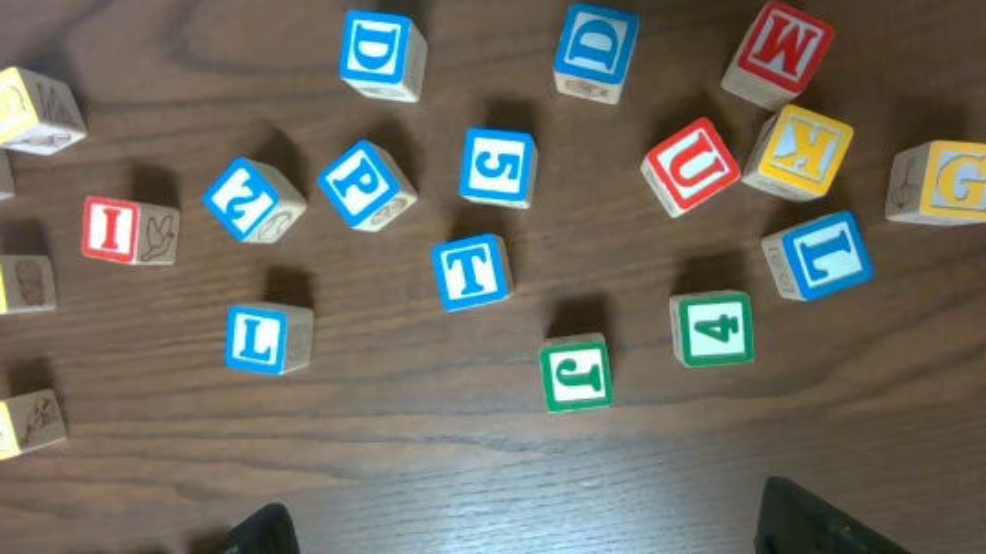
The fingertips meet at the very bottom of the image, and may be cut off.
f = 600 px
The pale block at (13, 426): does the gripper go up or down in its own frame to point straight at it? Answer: You'd move down.
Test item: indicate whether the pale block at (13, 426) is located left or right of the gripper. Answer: From what I can see, left.
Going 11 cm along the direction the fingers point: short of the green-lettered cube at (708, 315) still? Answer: Yes
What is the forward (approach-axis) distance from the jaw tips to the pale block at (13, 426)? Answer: Looks like 0.183 m.
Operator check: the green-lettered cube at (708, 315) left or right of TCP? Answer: Right.
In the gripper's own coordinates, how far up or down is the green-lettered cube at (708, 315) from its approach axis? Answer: Move the gripper 0.032 m down.
